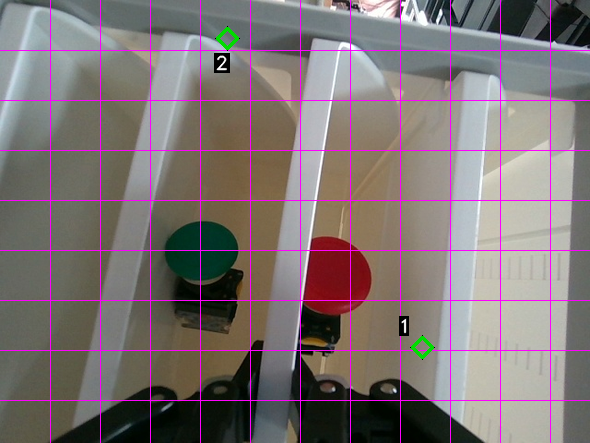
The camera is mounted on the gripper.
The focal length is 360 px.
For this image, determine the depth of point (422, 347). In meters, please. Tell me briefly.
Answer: That's 0.147 meters.
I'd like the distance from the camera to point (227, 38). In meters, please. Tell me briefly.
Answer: It's about 0.159 meters away.
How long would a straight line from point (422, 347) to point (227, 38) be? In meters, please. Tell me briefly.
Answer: Around 0.159 meters, point to point.
